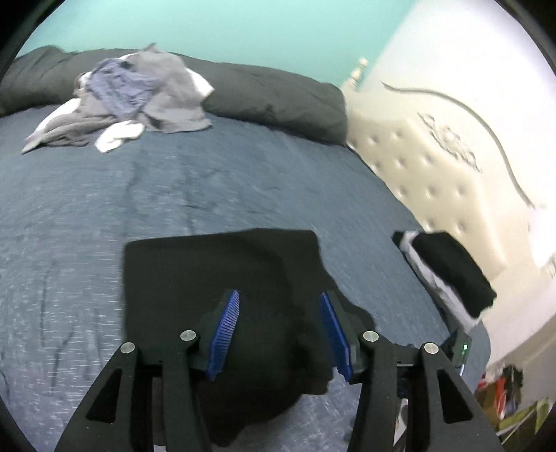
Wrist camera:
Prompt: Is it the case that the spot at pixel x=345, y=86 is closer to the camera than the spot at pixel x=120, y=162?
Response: No.

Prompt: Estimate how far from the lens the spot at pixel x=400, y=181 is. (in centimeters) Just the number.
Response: 82.3

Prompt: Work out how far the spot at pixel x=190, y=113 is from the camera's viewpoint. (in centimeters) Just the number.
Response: 55.2

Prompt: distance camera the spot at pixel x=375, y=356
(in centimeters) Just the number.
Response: 6.1

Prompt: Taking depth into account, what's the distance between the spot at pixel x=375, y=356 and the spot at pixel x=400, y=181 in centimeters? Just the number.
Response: 96.5

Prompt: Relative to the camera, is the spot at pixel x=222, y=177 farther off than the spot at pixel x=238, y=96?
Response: No.

